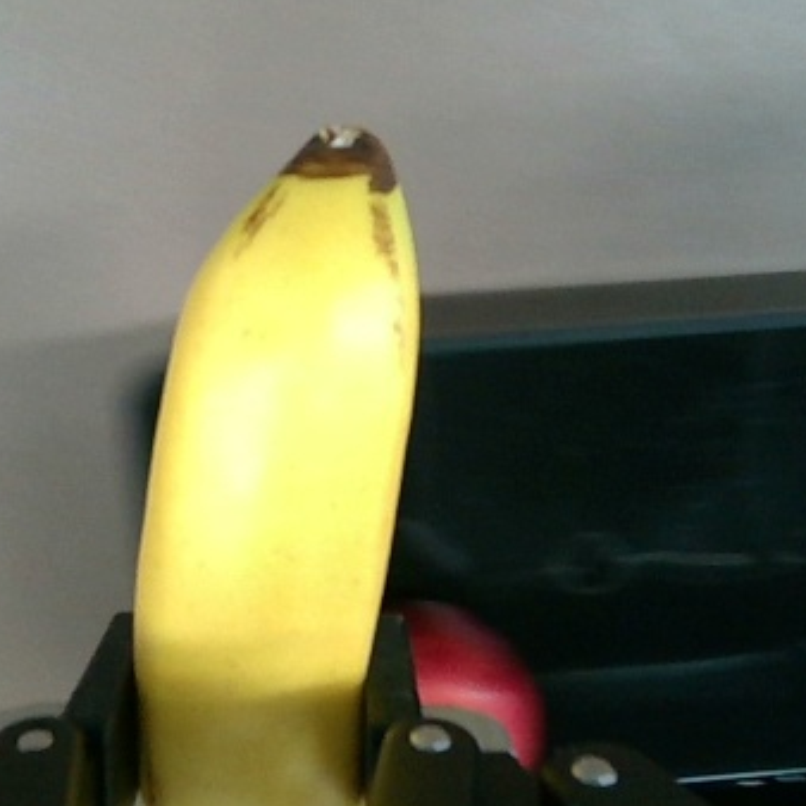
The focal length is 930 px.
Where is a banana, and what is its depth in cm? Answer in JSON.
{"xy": [292, 368], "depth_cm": 12.3}
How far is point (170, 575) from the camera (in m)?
0.13
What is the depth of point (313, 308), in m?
0.12
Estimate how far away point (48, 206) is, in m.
0.33
